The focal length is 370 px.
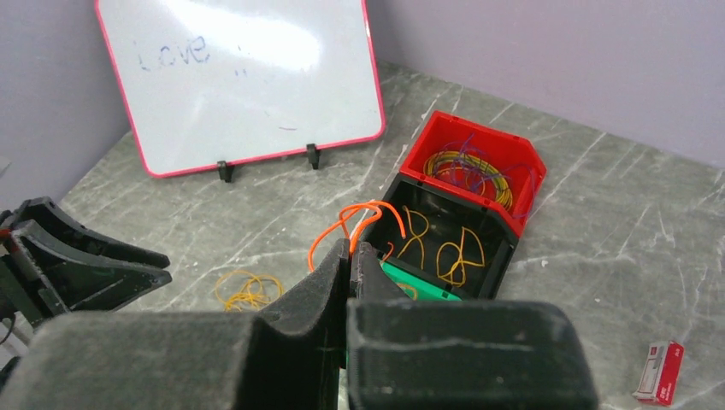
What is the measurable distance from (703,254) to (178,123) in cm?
79.1

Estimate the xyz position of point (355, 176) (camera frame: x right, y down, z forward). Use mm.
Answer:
(-23, -44, 604)

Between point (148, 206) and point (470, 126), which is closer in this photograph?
point (470, 126)

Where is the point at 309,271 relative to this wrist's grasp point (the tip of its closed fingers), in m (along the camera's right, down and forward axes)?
(-0.080, 0.080, 0.390)

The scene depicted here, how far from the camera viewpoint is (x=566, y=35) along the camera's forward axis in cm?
50.4

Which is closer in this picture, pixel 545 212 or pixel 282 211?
pixel 545 212

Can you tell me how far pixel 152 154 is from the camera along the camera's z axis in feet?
2.035

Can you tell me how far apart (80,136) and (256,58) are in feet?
1.201

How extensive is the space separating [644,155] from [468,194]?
311 mm

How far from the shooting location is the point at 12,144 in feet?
1.886

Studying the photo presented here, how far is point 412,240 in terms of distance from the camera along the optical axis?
51.8 cm

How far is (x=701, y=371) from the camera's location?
428mm

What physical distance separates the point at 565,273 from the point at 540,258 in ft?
0.118

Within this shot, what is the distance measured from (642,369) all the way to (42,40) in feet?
3.096

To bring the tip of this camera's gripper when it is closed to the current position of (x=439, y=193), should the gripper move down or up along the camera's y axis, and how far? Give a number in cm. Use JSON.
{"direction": "up", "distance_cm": 3.1}

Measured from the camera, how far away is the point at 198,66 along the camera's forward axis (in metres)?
0.581

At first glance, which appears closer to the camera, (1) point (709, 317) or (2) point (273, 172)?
(1) point (709, 317)

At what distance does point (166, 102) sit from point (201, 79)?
2.89 inches

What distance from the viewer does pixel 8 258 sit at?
273mm

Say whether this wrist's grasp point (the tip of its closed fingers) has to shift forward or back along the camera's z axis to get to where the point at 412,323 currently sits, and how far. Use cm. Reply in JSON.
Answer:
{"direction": "back", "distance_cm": 11.6}

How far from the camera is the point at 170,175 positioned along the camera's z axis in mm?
632

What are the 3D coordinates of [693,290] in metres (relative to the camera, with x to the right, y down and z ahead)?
(0.415, 0.112, 0.468)

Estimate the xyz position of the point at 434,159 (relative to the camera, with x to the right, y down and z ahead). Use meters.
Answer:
(0.102, -0.068, 0.577)

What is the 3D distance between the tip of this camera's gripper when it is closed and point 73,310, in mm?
305

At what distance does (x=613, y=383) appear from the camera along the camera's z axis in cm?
43.2
